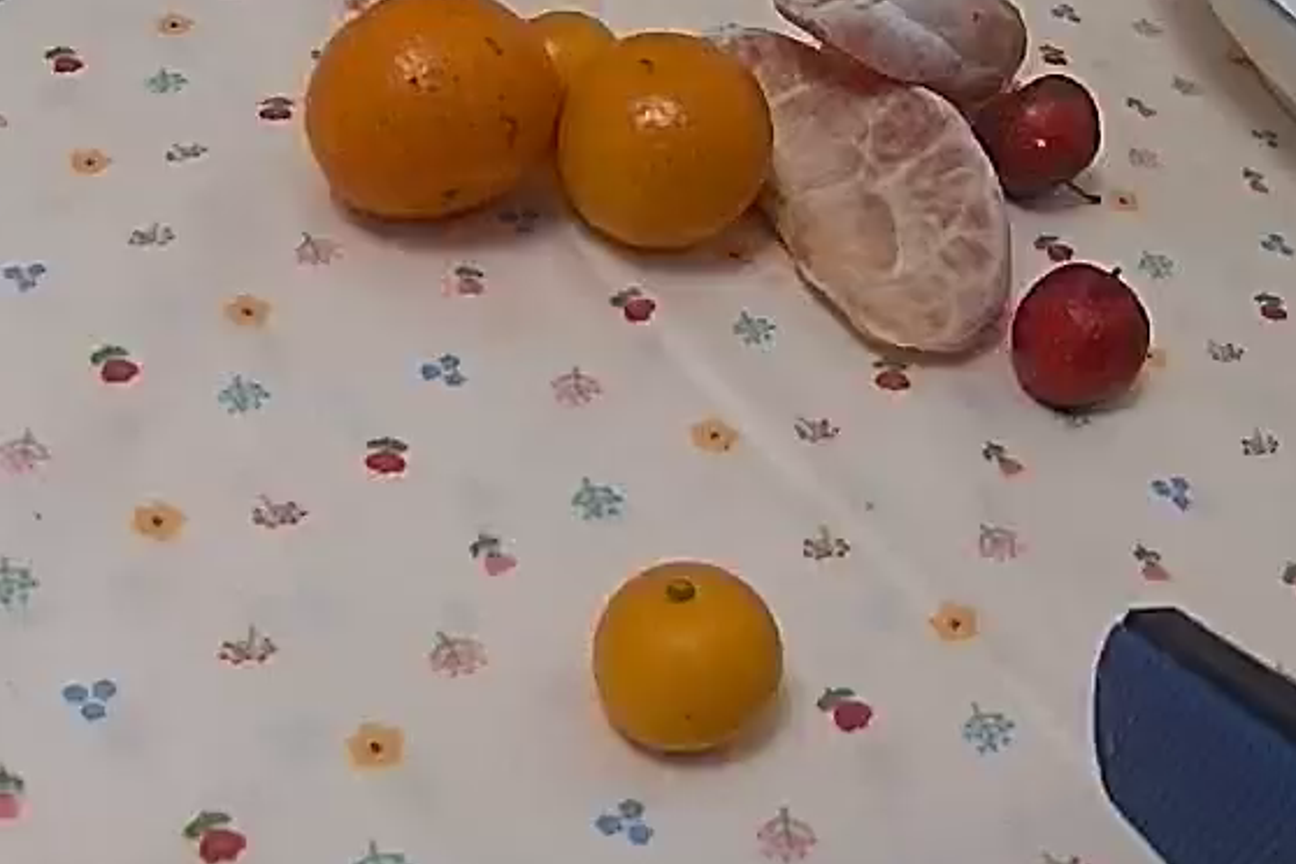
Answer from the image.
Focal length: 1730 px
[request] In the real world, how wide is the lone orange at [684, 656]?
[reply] 2.6 centimeters
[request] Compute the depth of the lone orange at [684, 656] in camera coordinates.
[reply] 22.3 centimeters
